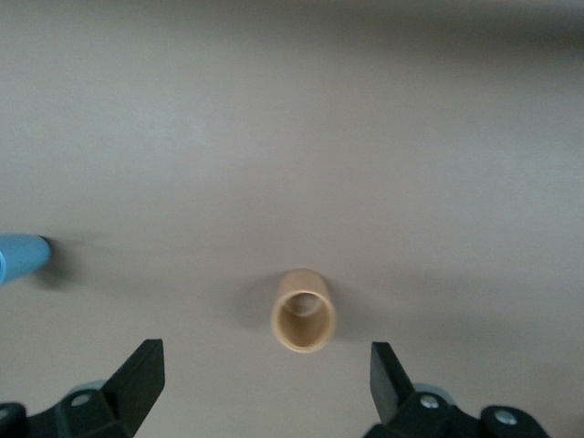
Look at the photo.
Along the viewing direction, how far away is the surface at 180,183?
[A] 294 millimetres
[B] 1086 millimetres
[C] 565 millimetres
[D] 153 millimetres
-> [C]
In this picture, how far from the camera is the surface at 179,246?
[A] 1000 millimetres
[B] 576 millimetres
[C] 191 millimetres
[D] 331 millimetres
-> [B]
Given the surface at 73,423 and the blue cup near 20,257, return the one farther from the camera.
[A] the surface at 73,423
[B] the blue cup near 20,257
-> [B]
Range to the surface at 64,154?
[A] 1122 millimetres
[B] 568 millimetres
-> [B]
At what distance from the camera does the surface at 352,77 appear?
[A] 98 millimetres
[B] 173 millimetres
[C] 305 millimetres
[D] 538 millimetres
-> [D]
the depth at the surface at 415,258?
[A] 562 millimetres
[B] 282 millimetres
-> [A]
Could you estimate how far the surface at 252,303 is from the camera?
[A] 838 millimetres
[B] 580 millimetres
-> [B]
Estimate the distance that separates the blue cup near 20,257 and the surface at 179,246.
[A] 148 millimetres
[B] 222 millimetres
-> [B]
